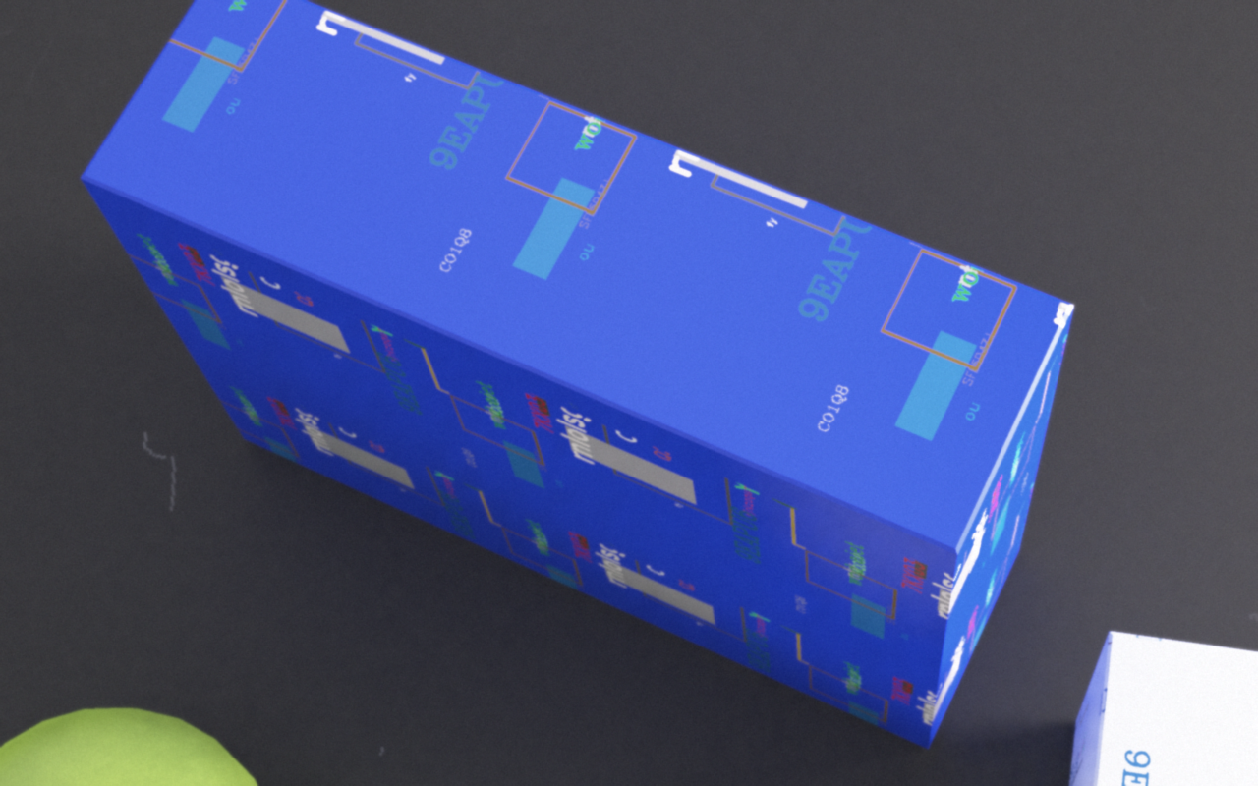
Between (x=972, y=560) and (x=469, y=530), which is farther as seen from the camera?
(x=469, y=530)

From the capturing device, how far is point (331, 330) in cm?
50.8

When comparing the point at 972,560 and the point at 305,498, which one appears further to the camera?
the point at 305,498

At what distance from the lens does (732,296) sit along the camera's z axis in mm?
472

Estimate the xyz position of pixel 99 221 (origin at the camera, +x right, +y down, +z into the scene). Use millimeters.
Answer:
(-153, -50, 666)

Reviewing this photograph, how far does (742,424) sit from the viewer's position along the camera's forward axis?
460mm

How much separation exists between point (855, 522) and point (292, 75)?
0.518ft

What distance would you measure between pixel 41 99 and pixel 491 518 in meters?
0.208

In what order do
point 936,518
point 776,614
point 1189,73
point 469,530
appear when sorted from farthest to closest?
1. point 1189,73
2. point 469,530
3. point 776,614
4. point 936,518

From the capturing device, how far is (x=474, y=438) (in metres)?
0.530

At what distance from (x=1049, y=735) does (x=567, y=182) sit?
204mm

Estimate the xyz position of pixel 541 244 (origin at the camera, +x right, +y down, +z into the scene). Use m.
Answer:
(-0.018, -0.031, 0.480)

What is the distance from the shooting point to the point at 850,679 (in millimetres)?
561

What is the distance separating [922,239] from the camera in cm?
64.2

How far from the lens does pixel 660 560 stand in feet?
1.795

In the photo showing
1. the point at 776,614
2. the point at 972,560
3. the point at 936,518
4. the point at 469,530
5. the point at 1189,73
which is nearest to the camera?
the point at 936,518

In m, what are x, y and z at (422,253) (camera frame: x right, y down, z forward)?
(-0.043, -0.029, 0.481)

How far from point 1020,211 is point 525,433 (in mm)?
198

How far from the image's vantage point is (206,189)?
49.2cm

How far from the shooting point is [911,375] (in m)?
0.461

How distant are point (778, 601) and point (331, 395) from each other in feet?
0.390

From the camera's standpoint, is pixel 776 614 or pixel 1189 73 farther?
pixel 1189 73

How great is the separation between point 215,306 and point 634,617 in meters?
0.145
